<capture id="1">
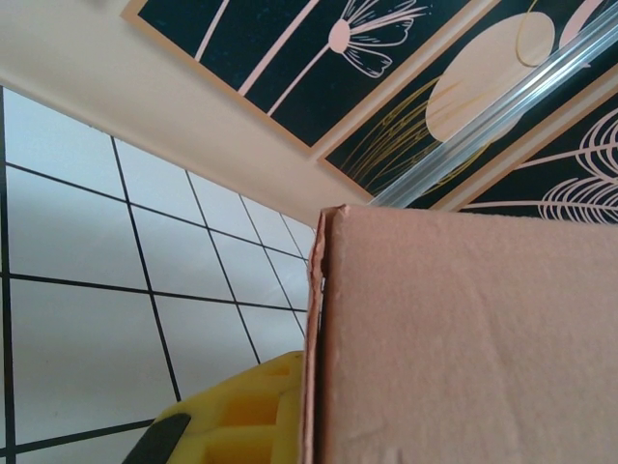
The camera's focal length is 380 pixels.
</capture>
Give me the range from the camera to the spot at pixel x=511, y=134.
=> 28.9 inches
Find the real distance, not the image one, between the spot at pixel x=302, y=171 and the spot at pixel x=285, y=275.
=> 8.2 inches
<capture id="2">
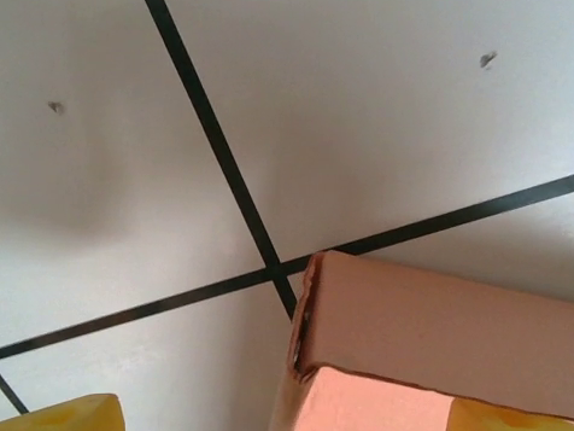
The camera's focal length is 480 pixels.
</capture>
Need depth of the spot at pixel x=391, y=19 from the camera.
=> 3.8 inches
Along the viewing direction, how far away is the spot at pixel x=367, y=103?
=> 4.0 inches
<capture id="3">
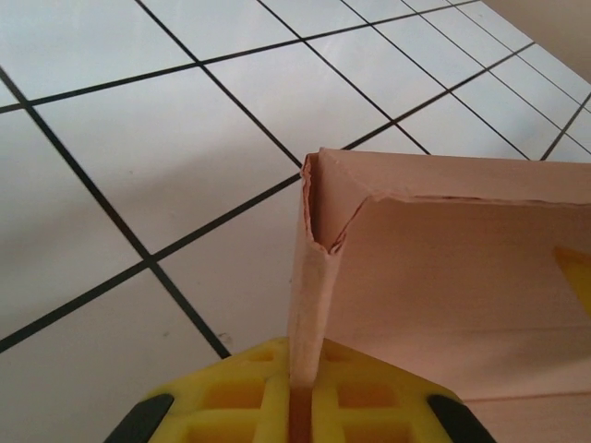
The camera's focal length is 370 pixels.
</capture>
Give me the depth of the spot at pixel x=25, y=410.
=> 4.4 inches
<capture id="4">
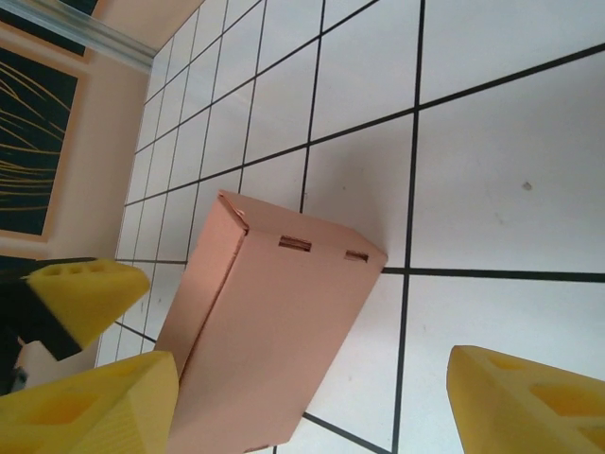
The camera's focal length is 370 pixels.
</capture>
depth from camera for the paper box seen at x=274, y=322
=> 7.6 inches
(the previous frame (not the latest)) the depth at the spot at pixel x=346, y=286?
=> 4.2 inches
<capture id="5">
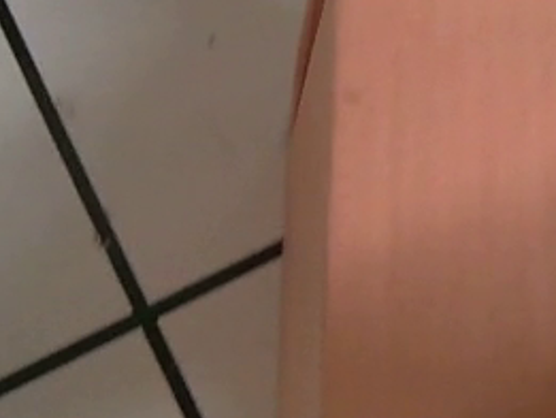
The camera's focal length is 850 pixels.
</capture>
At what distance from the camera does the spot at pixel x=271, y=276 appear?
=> 8.3 inches
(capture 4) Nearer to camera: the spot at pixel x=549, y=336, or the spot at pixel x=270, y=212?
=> the spot at pixel x=549, y=336
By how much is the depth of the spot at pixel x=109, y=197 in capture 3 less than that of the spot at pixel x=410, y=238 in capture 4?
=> 2.2 inches
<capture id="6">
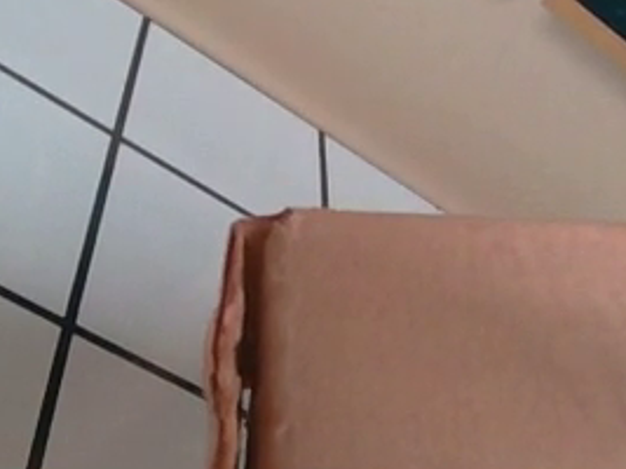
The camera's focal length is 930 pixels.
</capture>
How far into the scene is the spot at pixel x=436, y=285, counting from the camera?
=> 2.3 inches
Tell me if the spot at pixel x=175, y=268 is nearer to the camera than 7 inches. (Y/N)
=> N
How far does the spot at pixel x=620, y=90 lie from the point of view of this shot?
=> 19.3 inches
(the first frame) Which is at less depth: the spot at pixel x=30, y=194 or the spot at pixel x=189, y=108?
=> the spot at pixel x=30, y=194
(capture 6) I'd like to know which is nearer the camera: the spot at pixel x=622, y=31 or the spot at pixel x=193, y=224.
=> the spot at pixel x=193, y=224
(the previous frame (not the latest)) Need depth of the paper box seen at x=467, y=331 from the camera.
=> 4.2 inches
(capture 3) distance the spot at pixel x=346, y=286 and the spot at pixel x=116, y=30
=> 8.5 inches
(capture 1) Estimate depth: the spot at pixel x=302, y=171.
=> 25.3 inches
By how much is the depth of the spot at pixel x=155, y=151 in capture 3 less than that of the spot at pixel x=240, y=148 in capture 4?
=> 8.3 inches
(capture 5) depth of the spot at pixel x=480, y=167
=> 4.4 inches
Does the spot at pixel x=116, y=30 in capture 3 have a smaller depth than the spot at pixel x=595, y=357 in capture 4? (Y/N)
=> N
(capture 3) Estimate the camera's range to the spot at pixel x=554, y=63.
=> 18.9 inches
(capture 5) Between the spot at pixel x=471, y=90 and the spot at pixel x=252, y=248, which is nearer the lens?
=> the spot at pixel x=471, y=90
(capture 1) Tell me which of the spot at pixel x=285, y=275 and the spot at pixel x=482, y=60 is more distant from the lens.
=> the spot at pixel x=482, y=60
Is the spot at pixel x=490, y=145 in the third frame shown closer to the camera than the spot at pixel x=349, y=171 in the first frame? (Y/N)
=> Y
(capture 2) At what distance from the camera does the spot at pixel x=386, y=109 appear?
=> 4.0 inches
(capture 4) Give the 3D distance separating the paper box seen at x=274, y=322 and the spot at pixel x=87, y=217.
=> 25.6 inches
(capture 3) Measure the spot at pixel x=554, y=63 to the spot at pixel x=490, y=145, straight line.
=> 11.7 inches
